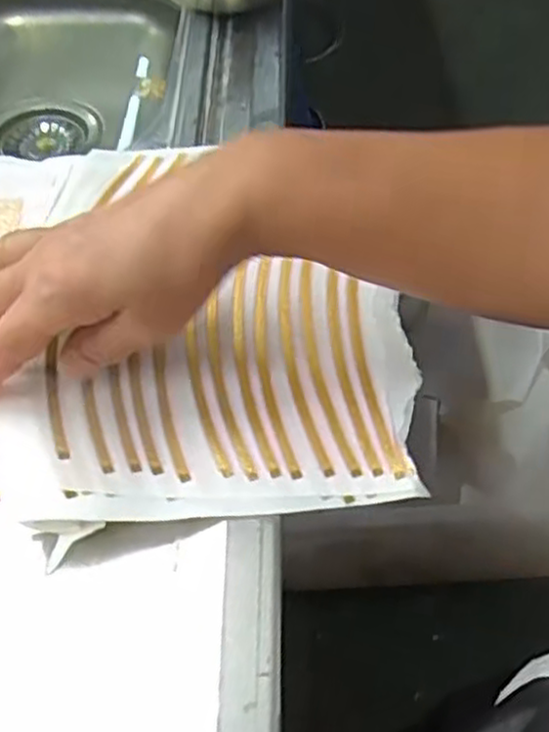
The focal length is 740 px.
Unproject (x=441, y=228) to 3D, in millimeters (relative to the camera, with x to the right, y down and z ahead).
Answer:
(68, -56, 304)

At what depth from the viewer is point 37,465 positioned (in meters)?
0.32

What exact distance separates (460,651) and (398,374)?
28.90 inches

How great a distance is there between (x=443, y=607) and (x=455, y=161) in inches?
32.37

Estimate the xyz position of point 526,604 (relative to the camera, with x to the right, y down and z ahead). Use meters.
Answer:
(0.347, 0.329, 0.994)

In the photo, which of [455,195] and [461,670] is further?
[461,670]

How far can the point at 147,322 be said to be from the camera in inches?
12.06

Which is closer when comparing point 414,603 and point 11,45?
point 11,45

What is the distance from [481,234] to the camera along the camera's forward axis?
30.5cm

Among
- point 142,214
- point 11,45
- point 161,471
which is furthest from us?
point 11,45

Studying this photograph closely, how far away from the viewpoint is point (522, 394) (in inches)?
32.63

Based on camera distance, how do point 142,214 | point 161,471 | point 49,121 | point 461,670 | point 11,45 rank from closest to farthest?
point 142,214 → point 161,471 → point 49,121 → point 11,45 → point 461,670

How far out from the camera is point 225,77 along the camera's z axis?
57.3cm

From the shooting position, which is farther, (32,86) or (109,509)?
(32,86)

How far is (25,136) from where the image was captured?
71.6cm

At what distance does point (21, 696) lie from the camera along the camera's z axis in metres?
0.31

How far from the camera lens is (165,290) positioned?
0.976 feet

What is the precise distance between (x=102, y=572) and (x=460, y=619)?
77.6 cm

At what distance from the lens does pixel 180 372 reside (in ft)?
1.22

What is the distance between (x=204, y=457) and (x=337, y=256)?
0.11 m

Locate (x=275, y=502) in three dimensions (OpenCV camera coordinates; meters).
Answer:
(0.001, 0.060, 0.323)

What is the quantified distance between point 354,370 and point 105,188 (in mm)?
206
